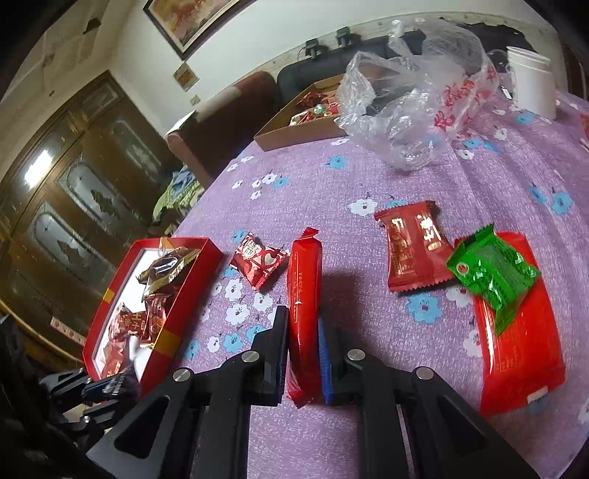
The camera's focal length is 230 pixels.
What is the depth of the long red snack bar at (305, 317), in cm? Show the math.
True span ≈ 1.4 cm
Endpoints: (288, 317), (318, 317)
Span in pixels = 318 - 288 = 30 px
Depth = focal length · true span / span in pixels = 230 · 1.4 / 30 = 10.7 cm
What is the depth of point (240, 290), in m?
0.210
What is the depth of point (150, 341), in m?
0.195
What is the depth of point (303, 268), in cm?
12.2
